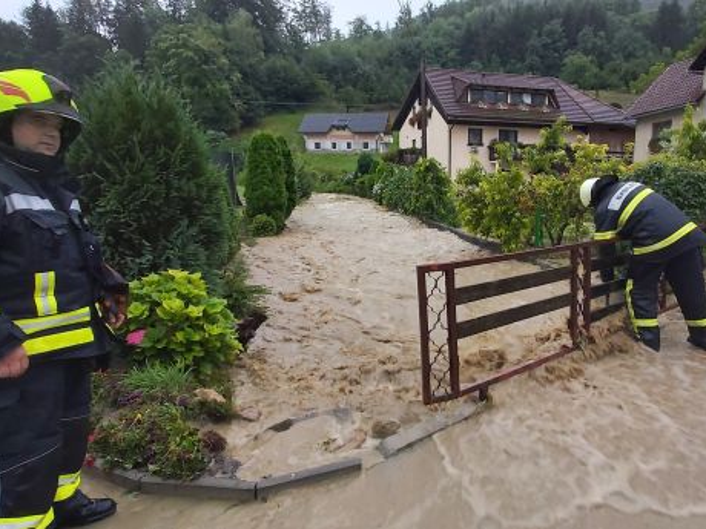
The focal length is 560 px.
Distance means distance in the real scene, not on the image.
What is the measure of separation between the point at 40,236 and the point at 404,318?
4.45 metres

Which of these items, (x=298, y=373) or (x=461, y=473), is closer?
(x=461, y=473)

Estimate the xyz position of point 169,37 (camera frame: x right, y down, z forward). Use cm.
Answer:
(-1947, -2472, 6495)

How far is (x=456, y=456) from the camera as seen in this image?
3337 mm

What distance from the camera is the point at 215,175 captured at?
16.9 ft

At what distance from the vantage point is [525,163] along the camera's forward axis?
30.9 feet

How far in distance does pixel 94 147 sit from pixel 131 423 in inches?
89.9

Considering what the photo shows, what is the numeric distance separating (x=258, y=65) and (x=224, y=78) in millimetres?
12904

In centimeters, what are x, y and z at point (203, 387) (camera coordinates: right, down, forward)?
(-104, 88, 422)

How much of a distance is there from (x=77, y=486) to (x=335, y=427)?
1.47m

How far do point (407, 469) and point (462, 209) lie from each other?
7.61 metres

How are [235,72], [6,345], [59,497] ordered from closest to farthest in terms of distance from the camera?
[6,345], [59,497], [235,72]

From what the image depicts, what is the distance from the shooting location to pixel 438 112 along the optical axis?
30106 millimetres

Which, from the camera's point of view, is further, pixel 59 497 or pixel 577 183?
pixel 577 183

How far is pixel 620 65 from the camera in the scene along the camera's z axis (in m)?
62.5

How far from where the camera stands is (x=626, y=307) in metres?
5.09

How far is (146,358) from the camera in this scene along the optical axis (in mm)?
4364

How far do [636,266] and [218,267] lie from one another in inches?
147

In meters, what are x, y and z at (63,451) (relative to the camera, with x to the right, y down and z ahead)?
(-1.31, 0.87, 2.84)

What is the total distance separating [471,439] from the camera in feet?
11.5

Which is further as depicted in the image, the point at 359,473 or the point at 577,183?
the point at 577,183

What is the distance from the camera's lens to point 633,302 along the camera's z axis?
15.8 ft

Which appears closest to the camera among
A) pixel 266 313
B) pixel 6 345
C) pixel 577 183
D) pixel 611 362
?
pixel 6 345
